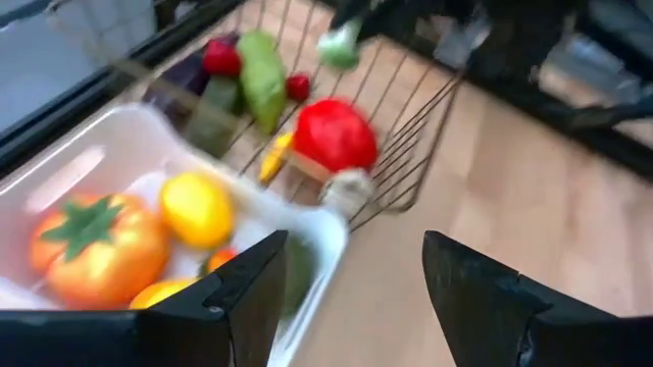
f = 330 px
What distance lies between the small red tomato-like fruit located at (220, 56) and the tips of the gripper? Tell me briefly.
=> 0.295 m.
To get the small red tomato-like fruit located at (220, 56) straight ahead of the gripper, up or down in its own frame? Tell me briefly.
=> It's up in the gripper's frame.
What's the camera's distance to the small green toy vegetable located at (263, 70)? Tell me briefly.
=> The depth is 0.348 m.
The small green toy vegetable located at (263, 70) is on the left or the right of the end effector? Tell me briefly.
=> Left, as far as I can tell.
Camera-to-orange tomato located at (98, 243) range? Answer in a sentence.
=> The camera is 0.204 m from the orange tomato located at (98, 243).
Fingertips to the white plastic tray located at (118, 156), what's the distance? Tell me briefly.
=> That's about 0.234 m.
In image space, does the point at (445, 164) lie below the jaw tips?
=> No.
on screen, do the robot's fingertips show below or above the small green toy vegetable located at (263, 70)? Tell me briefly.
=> The robot's fingertips appear below the small green toy vegetable located at (263, 70) in the frame.
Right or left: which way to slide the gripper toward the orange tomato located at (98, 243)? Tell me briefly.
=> left
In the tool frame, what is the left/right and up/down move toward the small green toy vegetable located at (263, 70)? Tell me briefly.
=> Shift 0.081 m to the left and 0.052 m up.
